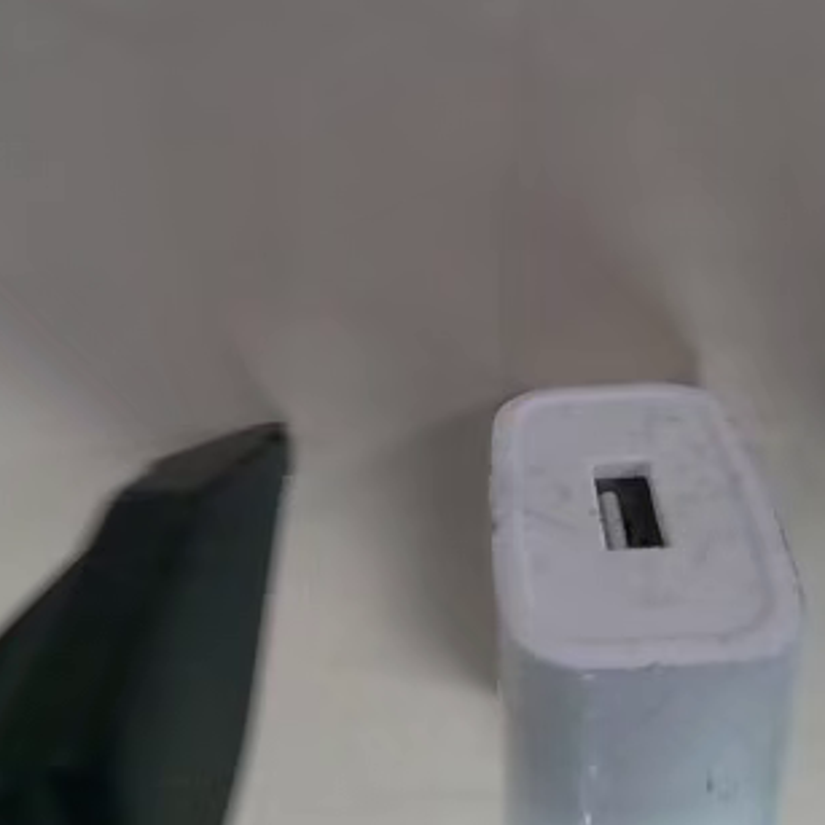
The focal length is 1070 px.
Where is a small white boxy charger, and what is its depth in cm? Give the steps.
Location: (640, 662)
Endpoints: (503, 711), (790, 699)
Size in the image = sqrt((790 - 503)^2 + (711 - 699)^2) = 287 px
Actual size: about 2.1 cm
Depth = focal length * actual size / size in the image = 1070 * 2.1 / 287 = 7.8 cm
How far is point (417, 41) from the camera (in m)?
0.085
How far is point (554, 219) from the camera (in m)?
0.093
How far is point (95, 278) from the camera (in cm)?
9.4
